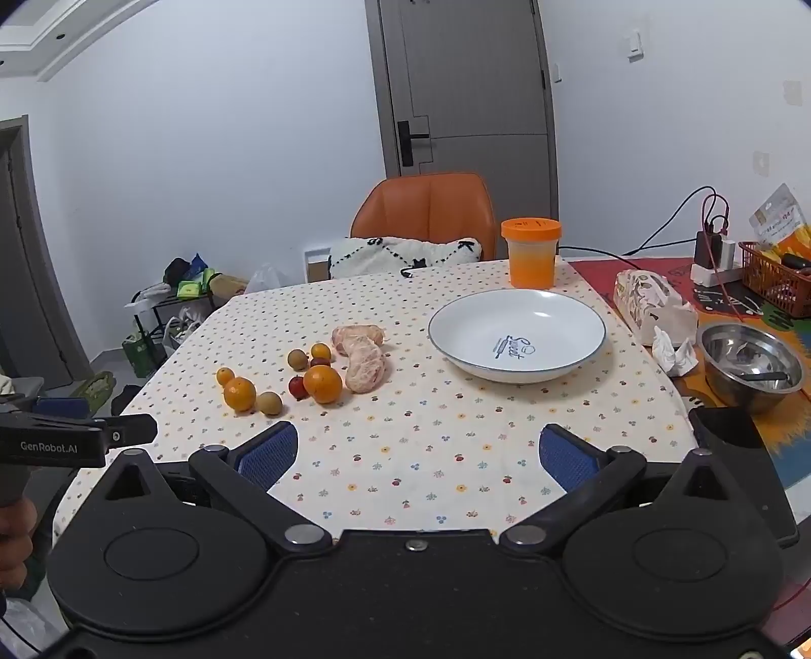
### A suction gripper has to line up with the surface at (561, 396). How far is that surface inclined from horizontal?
~0 degrees

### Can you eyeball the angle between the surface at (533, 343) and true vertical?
~87 degrees

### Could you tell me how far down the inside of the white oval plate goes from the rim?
~3 centimeters

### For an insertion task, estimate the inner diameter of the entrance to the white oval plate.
~19 centimeters

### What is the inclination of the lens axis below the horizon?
~27 degrees

